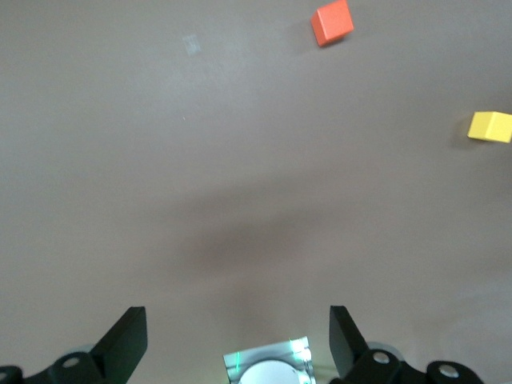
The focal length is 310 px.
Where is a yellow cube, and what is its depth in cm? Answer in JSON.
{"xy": [490, 127], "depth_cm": 56.5}
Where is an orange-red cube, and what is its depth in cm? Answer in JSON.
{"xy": [332, 22], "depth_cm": 50.4}
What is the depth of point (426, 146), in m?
0.61
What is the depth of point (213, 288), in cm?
65.6
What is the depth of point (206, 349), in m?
0.69
